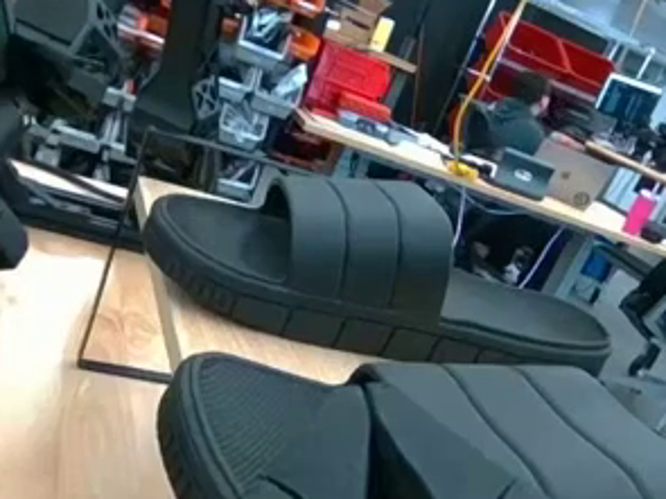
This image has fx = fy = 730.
For the surface at [89, 114] versus the surface at [195, 448], closer to the camera is the surface at [195, 448].
In this image, the depth of the surface at [294, 46] is roughly 224.8 cm.
Out of the surface at [231, 317] and the surface at [181, 396], closest to the camera is the surface at [181, 396].
The surface at [644, 470] is at a depth of 18.5 cm.
From the surface at [195, 448] to the surface at [204, 41] it is 52.4 cm.
